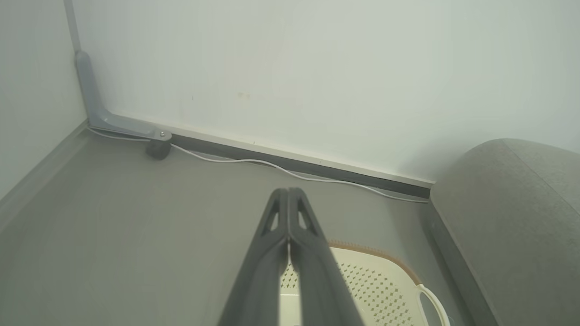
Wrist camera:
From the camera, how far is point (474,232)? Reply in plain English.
Maybe 563 millimetres.
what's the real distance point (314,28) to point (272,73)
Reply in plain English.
145 millimetres or so.
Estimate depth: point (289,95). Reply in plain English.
The camera is 701 millimetres from point (289,95).
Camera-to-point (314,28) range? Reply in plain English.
That's 593 millimetres.
